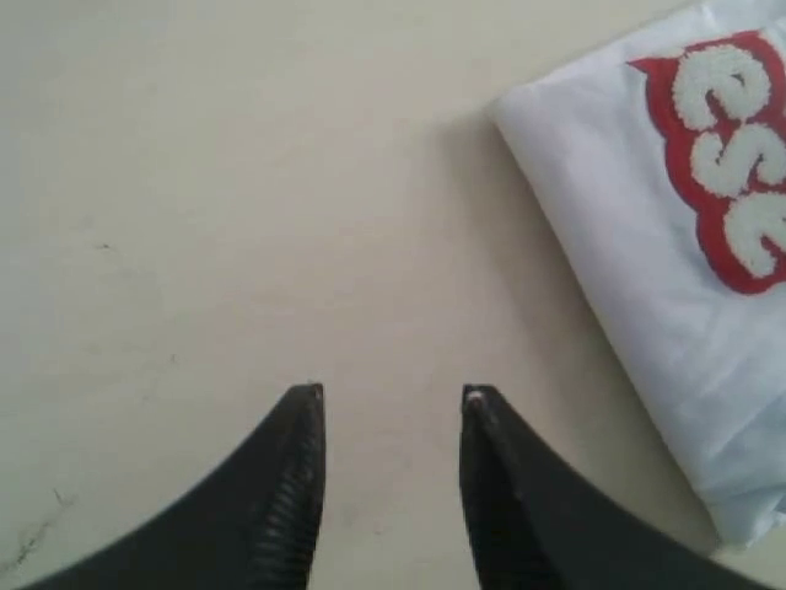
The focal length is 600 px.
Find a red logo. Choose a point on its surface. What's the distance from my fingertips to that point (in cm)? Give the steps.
Where the fingertips would meet: at (398, 429), depth: about 12.0 cm
Red logo: at (716, 97), depth: about 28.7 cm
Forward = object depth - fingertip depth = 28.7 - 12.0 = 16.7 cm
Right of the fingertips: about 15.1 cm
Down from the fingertips: about -11.2 cm
Straight-line distance = sqrt(forward^2 + right^2 + down^2) = sqrt(16.7^2 + 15.1^2 + (-11.2)^2) = 25.1 cm
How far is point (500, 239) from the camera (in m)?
0.295
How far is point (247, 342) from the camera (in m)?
0.269
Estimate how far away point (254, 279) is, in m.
0.276
